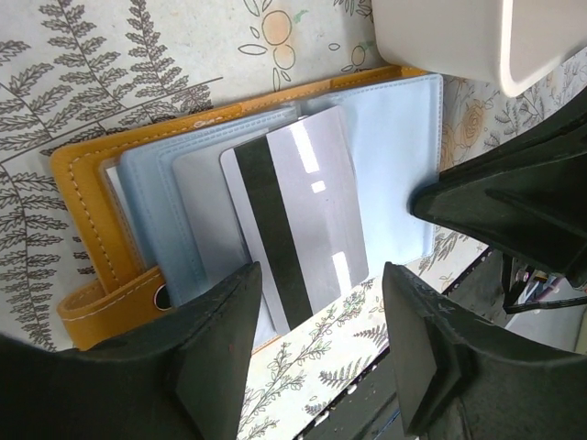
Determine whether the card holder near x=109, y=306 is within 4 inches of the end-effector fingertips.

Yep.

